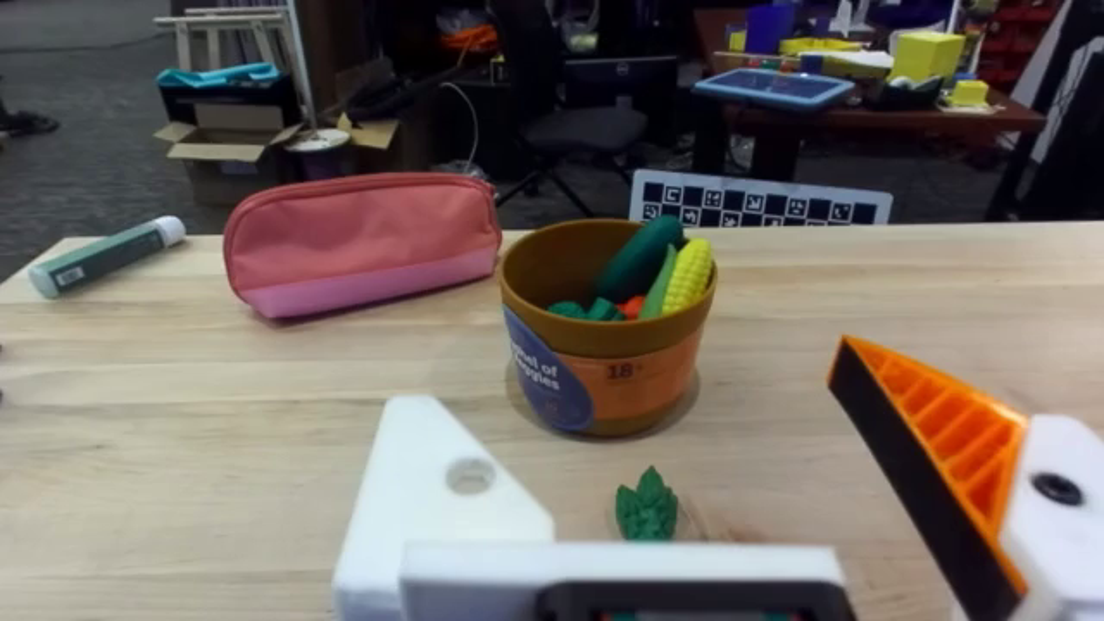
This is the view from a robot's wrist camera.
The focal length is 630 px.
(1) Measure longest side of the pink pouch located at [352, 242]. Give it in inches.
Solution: Around 9.3 in
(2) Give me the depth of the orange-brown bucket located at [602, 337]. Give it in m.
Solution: Around 0.360 m
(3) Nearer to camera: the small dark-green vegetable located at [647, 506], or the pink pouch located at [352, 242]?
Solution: The small dark-green vegetable
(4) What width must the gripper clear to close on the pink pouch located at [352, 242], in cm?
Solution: Around 11.1 cm
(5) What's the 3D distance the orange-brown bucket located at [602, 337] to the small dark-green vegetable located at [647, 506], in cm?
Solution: Around 9.7 cm
